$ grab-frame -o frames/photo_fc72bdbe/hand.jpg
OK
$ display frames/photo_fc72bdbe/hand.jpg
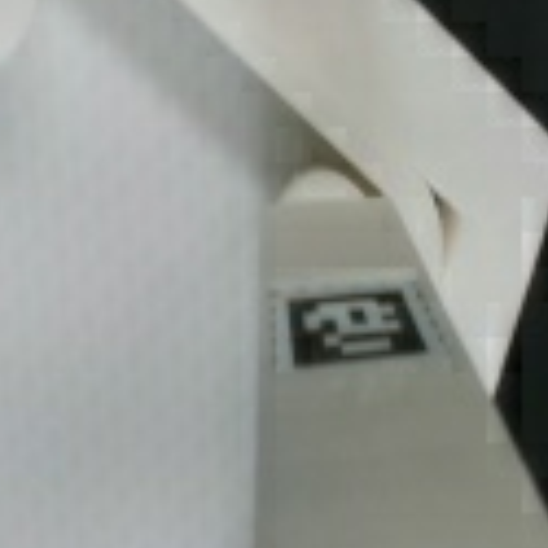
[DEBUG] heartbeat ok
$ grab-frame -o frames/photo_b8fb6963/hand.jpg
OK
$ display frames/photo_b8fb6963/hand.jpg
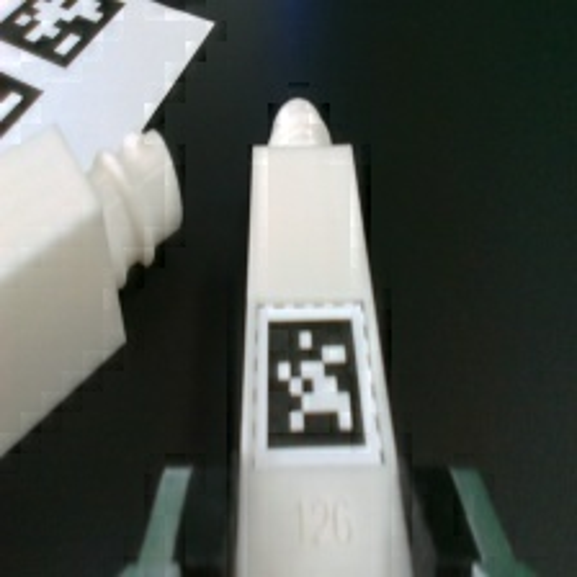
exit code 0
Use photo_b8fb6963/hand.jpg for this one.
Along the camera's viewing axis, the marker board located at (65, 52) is 20.1 cm out.
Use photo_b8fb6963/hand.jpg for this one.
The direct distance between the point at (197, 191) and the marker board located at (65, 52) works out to 9.5 cm.
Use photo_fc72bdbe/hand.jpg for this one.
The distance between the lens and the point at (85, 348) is 20.2 cm.
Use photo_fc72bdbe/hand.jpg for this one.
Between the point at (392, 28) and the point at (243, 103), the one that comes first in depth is the point at (392, 28).
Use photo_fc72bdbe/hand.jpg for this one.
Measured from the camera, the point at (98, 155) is 19.8 cm away.
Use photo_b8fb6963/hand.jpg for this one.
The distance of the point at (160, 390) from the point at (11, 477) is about 3.9 cm.
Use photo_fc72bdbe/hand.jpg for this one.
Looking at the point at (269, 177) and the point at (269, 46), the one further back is the point at (269, 177).
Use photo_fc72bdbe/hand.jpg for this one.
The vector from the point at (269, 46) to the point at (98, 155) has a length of 5.7 cm.
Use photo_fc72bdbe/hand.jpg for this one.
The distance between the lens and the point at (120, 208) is 19.9 cm.
